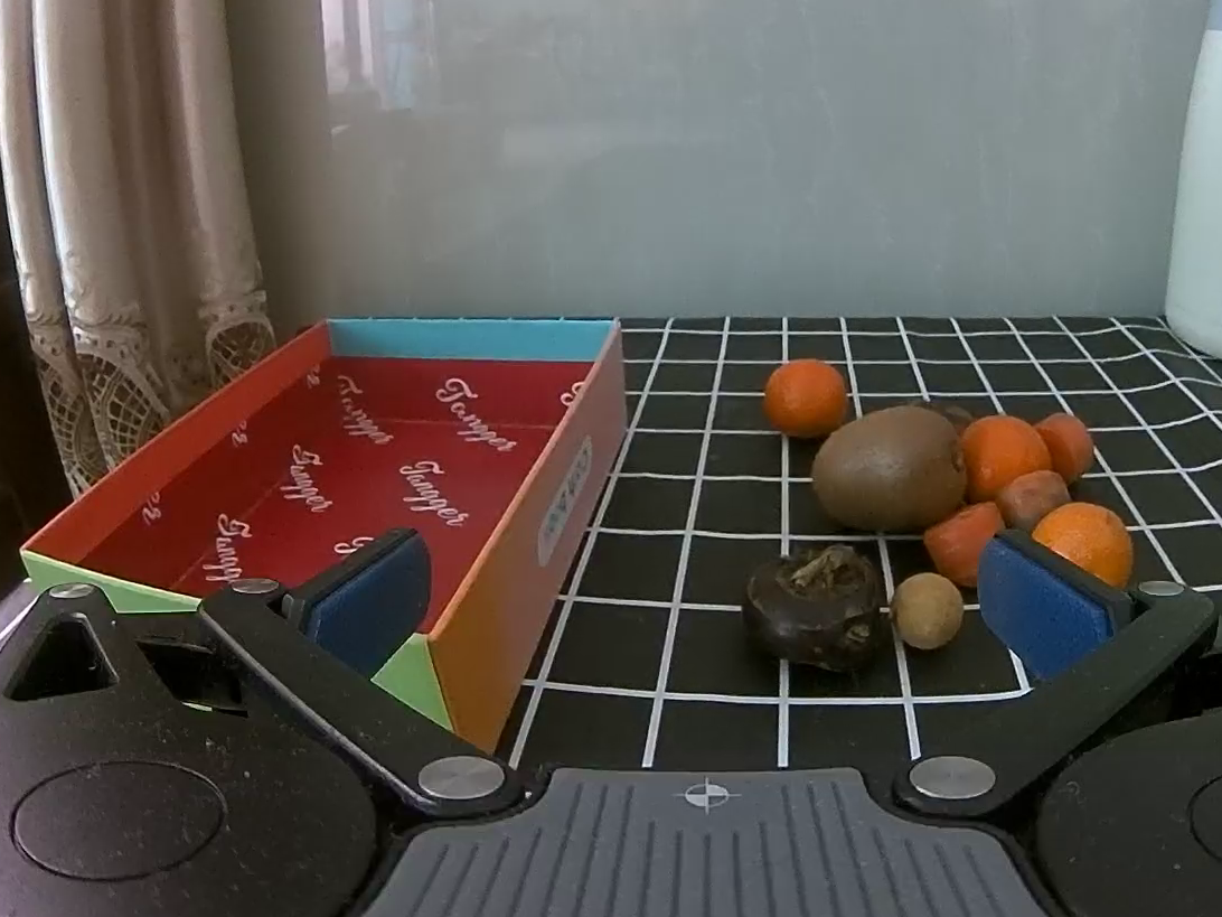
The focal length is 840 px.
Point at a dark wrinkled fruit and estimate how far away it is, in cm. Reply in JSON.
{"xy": [815, 605], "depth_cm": 25.0}
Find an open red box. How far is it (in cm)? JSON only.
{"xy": [351, 468], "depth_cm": 37.6}
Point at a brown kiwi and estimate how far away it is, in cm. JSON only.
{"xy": [890, 482], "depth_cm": 30.2}
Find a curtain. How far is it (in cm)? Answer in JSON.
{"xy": [128, 9], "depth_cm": 49.0}
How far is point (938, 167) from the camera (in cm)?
56.1
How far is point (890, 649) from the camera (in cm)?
26.1
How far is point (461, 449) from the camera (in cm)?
39.4
